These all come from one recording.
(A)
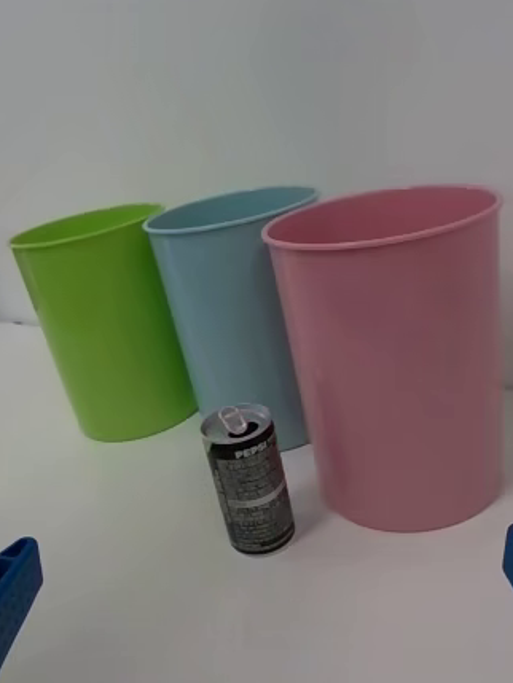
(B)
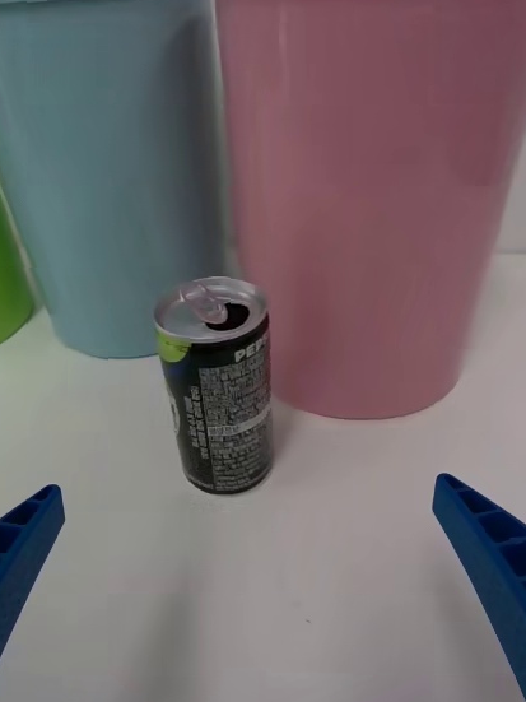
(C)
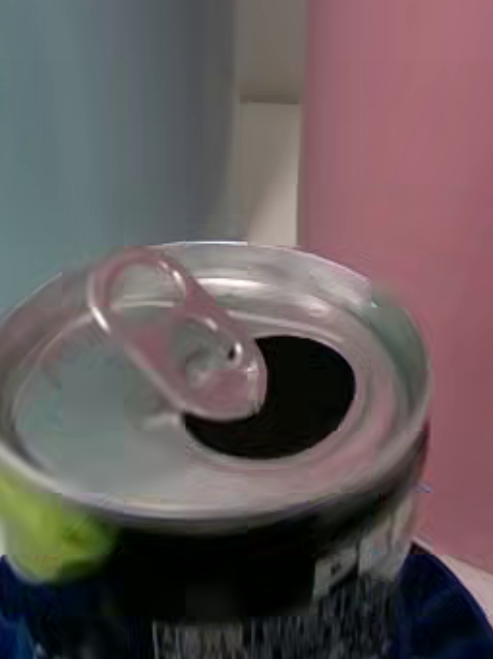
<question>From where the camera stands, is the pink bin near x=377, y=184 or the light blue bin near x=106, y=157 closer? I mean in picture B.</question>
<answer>Pretty sure it's the pink bin.</answer>
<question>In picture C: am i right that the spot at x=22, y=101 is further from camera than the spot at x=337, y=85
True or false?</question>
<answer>True</answer>
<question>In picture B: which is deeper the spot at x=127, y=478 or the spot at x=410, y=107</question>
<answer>The spot at x=127, y=478 lies farther out.</answer>
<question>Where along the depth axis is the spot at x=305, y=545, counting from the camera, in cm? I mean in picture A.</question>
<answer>46.5 cm from the camera.</answer>
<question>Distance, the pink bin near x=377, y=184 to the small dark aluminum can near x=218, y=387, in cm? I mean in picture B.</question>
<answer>Looks like 11.4 cm.</answer>
